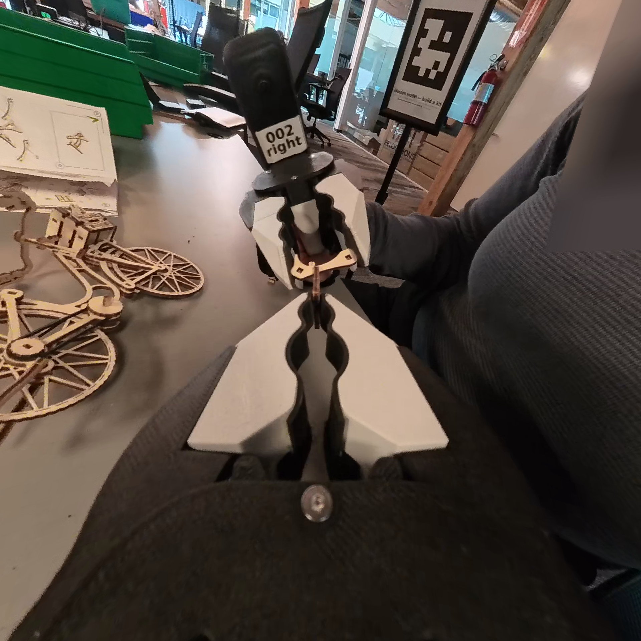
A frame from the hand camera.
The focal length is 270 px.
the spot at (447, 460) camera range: 2.4 in.
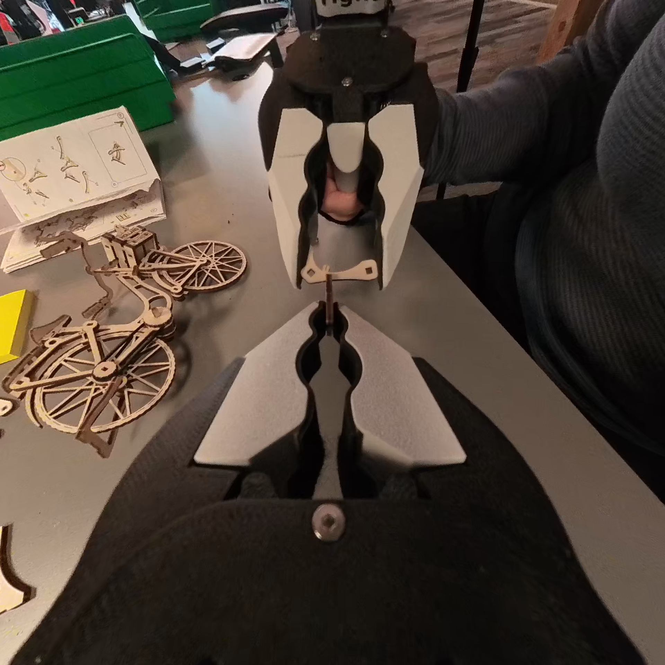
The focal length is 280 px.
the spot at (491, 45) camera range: 98.8 in.
